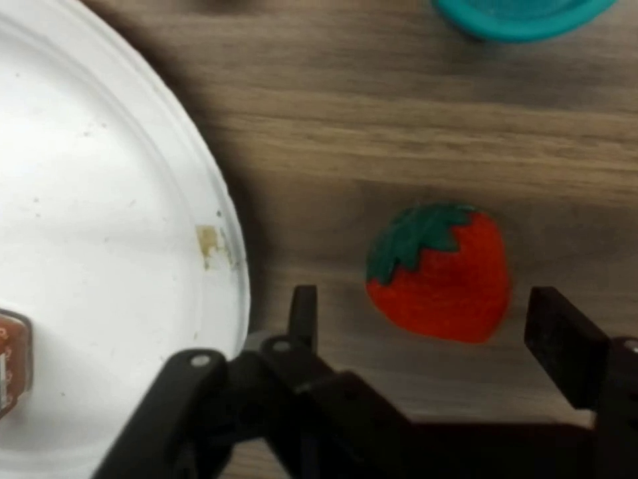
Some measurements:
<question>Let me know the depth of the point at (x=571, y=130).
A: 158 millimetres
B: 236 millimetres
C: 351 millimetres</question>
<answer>A</answer>
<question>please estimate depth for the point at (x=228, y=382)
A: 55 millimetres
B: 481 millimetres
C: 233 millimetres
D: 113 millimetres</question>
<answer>D</answer>
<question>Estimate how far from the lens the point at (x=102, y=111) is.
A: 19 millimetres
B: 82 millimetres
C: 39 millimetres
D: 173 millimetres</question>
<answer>D</answer>
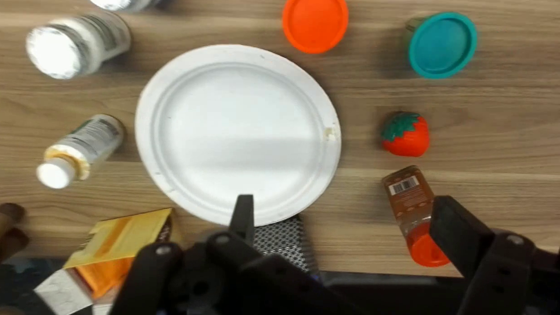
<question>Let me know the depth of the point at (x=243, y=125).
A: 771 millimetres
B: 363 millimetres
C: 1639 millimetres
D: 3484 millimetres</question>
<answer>B</answer>
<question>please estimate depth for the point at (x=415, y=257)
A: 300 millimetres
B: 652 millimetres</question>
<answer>A</answer>
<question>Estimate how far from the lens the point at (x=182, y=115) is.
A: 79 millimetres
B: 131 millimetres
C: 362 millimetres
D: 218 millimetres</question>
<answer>C</answer>
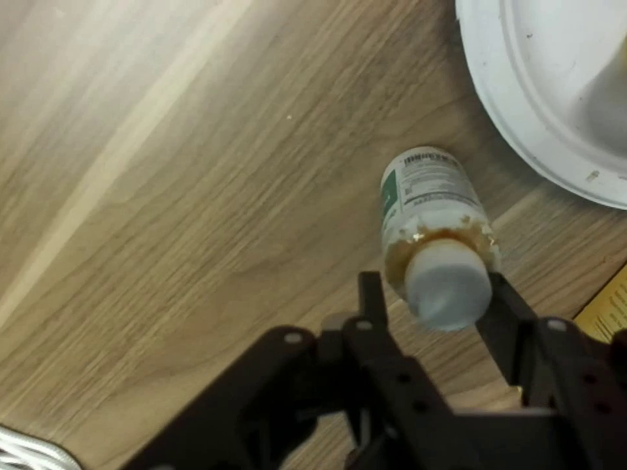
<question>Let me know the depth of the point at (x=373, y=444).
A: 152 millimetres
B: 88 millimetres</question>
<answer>B</answer>
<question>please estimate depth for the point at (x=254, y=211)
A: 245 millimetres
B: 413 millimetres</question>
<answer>A</answer>
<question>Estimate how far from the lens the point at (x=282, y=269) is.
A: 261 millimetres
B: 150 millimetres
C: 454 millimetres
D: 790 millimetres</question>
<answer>A</answer>
